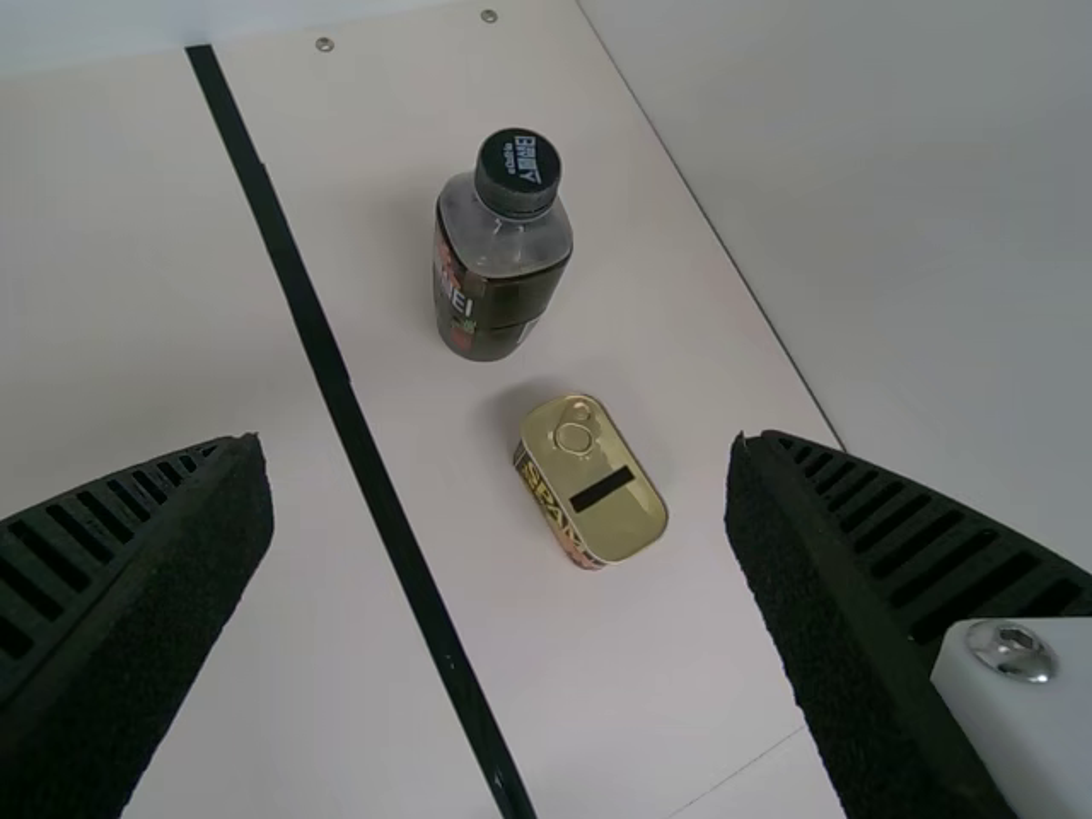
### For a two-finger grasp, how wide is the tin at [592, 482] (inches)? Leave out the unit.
2.5

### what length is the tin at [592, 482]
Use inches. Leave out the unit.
4.0

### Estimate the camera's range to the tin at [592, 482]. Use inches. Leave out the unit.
15.3

